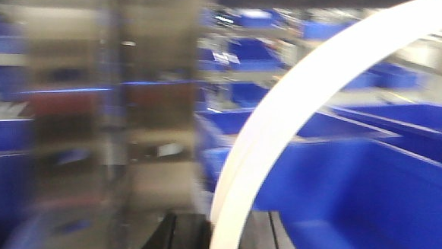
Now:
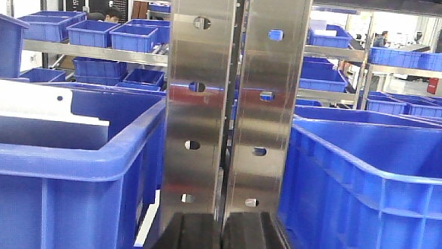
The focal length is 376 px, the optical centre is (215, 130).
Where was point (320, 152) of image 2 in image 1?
hidden
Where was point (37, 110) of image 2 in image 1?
out of view
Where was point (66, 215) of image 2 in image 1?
out of view
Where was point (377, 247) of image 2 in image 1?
out of view
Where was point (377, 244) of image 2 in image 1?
out of view
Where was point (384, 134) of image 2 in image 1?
[312, 153]
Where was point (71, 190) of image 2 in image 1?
out of view
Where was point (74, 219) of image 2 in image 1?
out of view
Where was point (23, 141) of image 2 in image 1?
out of view
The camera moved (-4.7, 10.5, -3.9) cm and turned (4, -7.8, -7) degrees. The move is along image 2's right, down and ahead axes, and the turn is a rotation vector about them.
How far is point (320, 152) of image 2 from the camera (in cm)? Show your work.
In image 1: hidden, so can't triangulate
Depth ≈ 42.0 cm
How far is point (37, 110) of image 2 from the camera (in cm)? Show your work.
In image 1: out of view, so can't triangulate
Depth ≈ 24.2 cm
